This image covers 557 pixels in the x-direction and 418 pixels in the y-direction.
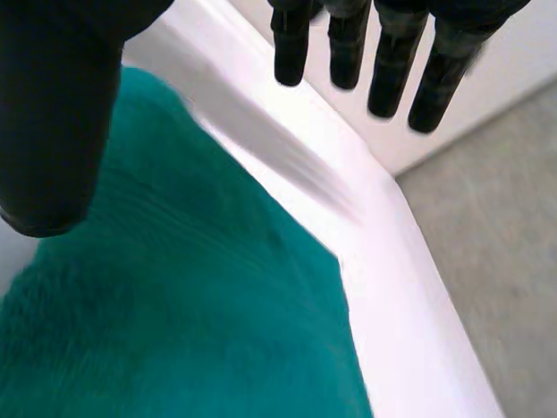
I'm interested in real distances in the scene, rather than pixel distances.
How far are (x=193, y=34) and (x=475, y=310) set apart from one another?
615mm

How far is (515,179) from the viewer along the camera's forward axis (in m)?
0.67

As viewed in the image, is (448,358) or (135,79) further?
(448,358)

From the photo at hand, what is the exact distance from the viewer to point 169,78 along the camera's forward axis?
0.28 metres

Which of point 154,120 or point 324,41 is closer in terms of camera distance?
point 154,120

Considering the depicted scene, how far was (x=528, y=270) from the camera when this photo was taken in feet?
1.92

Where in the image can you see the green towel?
(191, 309)

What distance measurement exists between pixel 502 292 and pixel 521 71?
1.406 feet

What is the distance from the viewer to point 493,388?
54.4cm

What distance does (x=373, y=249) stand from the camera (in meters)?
0.45

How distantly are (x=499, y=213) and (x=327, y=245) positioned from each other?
0.49 meters

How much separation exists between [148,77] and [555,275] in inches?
25.49

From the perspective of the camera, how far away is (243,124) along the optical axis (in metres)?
0.34

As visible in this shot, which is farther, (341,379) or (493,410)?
(493,410)

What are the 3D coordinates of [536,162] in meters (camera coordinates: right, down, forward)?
(0.485, -0.087, 0.656)

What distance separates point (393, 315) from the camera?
0.38 m

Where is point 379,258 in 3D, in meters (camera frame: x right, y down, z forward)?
(0.129, 0.063, 0.450)

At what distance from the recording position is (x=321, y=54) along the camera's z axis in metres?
0.61
